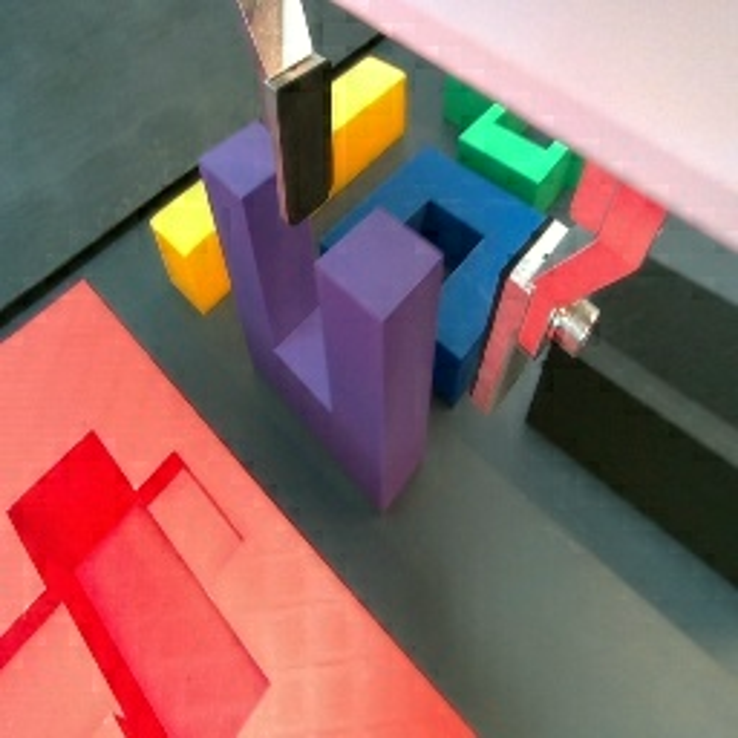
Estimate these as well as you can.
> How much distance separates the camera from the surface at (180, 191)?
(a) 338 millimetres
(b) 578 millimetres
a
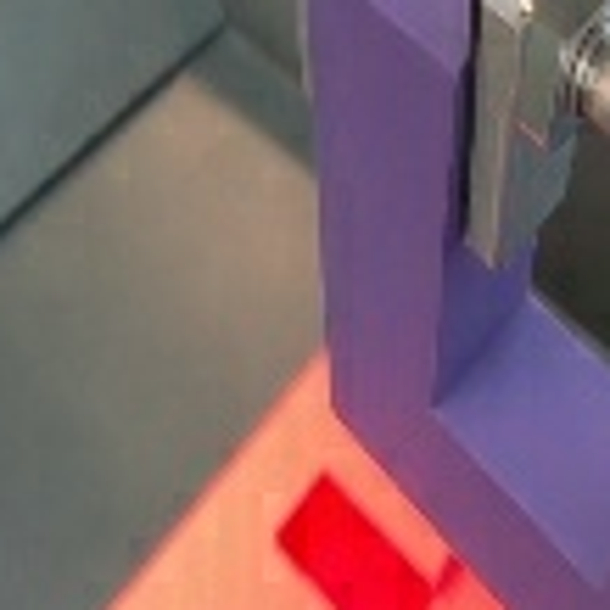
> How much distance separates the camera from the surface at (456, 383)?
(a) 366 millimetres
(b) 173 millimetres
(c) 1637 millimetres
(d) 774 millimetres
b
